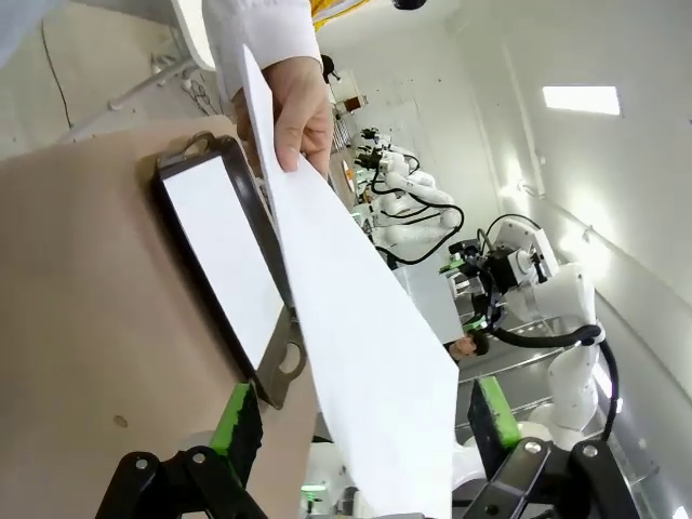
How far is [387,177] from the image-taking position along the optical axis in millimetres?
2226

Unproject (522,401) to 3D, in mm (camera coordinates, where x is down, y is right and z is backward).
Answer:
(1429, 1839, -3553)

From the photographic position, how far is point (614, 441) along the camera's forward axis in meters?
2.78

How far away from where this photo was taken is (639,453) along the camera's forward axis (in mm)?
2417

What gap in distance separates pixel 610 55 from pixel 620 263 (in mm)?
1525

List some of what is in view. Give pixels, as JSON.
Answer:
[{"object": "sheet", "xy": [357, 336]}]

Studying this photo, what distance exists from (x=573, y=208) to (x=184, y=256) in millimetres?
3456

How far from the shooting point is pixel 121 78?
5.628ft

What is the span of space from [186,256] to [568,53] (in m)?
2.94

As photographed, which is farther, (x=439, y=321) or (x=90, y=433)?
(x=439, y=321)

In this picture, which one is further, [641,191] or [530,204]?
[530,204]

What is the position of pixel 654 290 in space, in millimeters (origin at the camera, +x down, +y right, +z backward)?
(189, 2115, -2056)

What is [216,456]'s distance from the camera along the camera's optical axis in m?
0.10

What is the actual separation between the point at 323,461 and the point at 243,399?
0.79m

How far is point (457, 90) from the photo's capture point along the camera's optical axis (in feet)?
15.26

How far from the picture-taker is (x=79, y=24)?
1.37 metres

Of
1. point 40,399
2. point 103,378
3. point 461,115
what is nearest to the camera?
point 40,399

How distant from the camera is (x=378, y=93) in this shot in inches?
185.73
